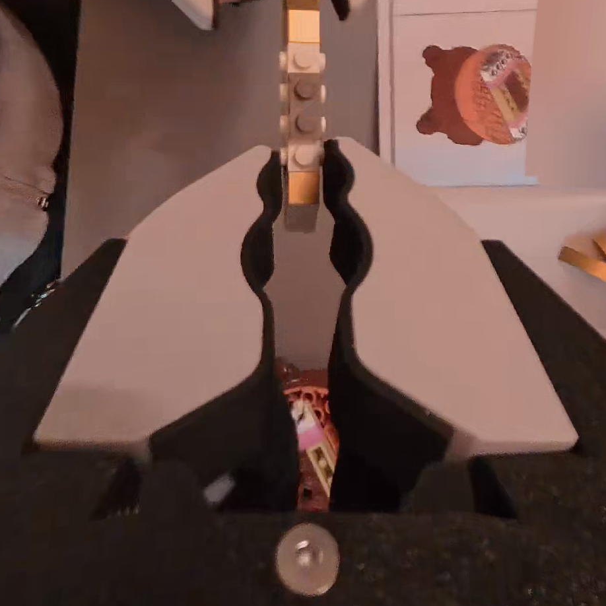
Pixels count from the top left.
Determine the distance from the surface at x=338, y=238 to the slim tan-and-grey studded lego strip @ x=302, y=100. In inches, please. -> roughly 1.7 in
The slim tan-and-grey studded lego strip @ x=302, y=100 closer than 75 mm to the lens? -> no
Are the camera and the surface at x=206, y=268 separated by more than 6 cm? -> yes
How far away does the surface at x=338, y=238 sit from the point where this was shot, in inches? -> Looks like 4.1 in.
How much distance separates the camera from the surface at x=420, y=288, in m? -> About 0.085 m.
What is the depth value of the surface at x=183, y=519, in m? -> Roughly 0.058 m from the viewpoint.
